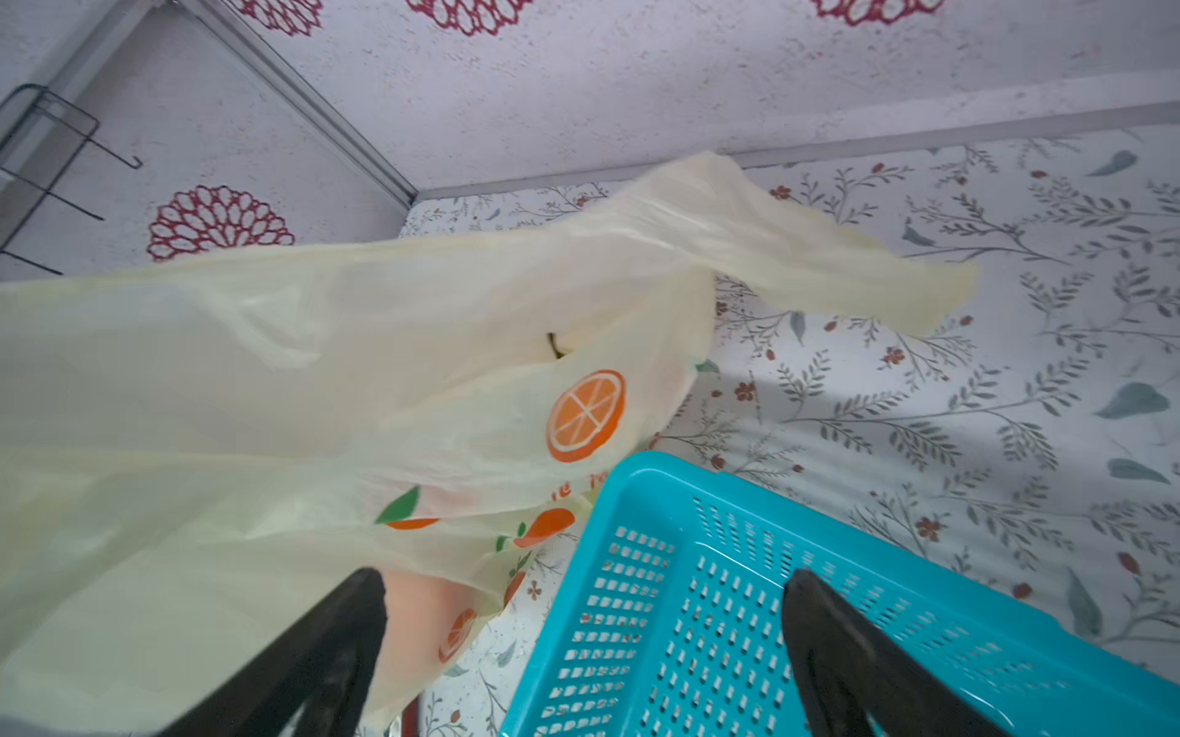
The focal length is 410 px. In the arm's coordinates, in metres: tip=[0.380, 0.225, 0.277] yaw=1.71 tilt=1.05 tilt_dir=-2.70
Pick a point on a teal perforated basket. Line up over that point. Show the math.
Teal perforated basket: pixel (661, 651)
Spot straight below the gripper: (750, 597)
Gap right in the image ≈ -0.070 m
Gap up in the image ≈ -0.032 m
Image right, in the arm's axes = (cos(yaw), sin(yaw)) = (cos(1.71), sin(1.71)) = (-0.139, 0.990)
Image up, in the arm's axes = (-sin(yaw), cos(yaw)) = (-0.990, -0.139)
Move = gap right × image right + gap up × image up = -0.070 × (-0.139, 0.990) + (-0.032) × (-0.990, -0.139) = (0.041, -0.065) m
Target = tip + move = (0.380, 0.225) + (0.041, -0.065) = (0.421, 0.160) m
Distance to move = √(0.041² + (-0.065)²) = 0.077 m
Lined up to begin with (within 0.02 m)? 0.077 ≥ 0.02, so no
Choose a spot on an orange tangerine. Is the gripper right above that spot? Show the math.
Orange tangerine: pixel (464, 620)
Spot straight below the gripper: (750, 597)
Gap right in the image ≈ -0.174 m
Gap up in the image ≈ -0.011 m
Image right, in the arm's axes = (cos(yaw), sin(yaw)) = (cos(1.71), sin(1.71)) = (-0.139, 0.990)
Image up, in the arm's axes = (-sin(yaw), cos(yaw)) = (-0.990, -0.139)
Move = gap right × image right + gap up × image up = -0.174 × (-0.139, 0.990) + (-0.011) × (-0.990, -0.139) = (0.035, -0.171) m
Target = tip + move = (0.380, 0.225) + (0.035, -0.171) = (0.415, 0.054) m
Distance to move = √(0.035² + (-0.171)²) = 0.175 m
Lined up (within 0.02 m)? 0.175 ≥ 0.02, so no
